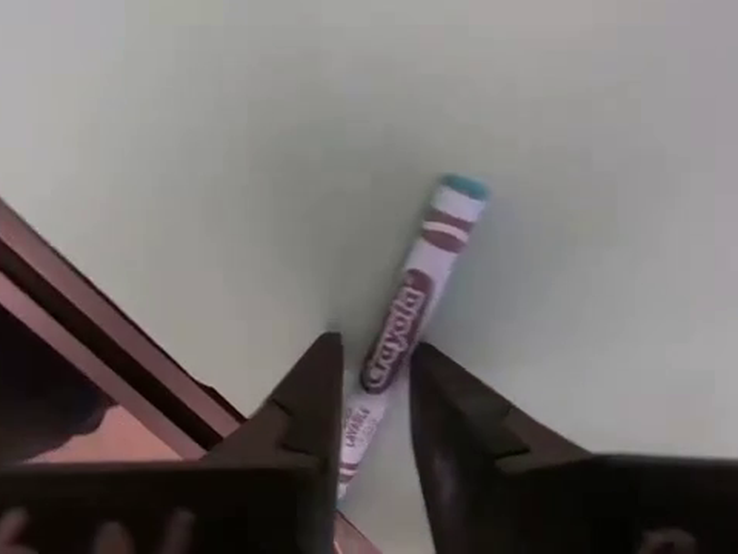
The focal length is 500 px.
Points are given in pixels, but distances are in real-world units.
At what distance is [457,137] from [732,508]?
6.7 centimetres

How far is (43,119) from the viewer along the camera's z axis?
0.085 m

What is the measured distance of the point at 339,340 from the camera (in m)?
0.104

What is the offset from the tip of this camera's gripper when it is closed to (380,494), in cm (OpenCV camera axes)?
(0.1, 3.6, 1.6)

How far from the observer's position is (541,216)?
9.7cm

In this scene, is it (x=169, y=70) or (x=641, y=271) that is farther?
(x=641, y=271)

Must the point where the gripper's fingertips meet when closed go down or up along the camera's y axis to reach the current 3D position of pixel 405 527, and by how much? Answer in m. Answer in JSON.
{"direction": "down", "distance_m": 0.047}

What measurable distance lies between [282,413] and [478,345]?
2.08 inches

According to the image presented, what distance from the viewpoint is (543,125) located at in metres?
0.089

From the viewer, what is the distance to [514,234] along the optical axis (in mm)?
98

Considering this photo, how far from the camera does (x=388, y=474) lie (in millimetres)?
123

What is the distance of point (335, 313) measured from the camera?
104 millimetres

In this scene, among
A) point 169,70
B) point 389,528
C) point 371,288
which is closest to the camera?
point 169,70

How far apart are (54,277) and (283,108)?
6.1 centimetres

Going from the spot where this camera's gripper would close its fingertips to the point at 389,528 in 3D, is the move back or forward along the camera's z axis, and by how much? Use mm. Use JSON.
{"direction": "forward", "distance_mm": 21}

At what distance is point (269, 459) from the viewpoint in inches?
2.28

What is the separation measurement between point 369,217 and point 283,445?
0.049m

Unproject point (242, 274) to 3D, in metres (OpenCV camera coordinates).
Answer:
(-0.026, 0.000, 0.100)

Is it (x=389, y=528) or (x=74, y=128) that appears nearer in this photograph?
(x=74, y=128)

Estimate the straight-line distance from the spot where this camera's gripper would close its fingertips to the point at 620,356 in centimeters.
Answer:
5.2

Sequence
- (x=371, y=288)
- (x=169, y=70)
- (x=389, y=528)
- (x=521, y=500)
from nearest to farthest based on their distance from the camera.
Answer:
1. (x=521, y=500)
2. (x=169, y=70)
3. (x=371, y=288)
4. (x=389, y=528)

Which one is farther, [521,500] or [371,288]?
[371,288]

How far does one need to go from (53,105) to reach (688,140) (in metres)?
0.113

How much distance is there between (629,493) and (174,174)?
8.4 cm

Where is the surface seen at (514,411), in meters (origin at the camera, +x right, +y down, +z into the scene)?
(0.021, 0.020, 0.075)

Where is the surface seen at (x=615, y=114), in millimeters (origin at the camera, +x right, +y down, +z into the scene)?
(42, -28, 89)

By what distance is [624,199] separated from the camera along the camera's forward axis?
9.6cm
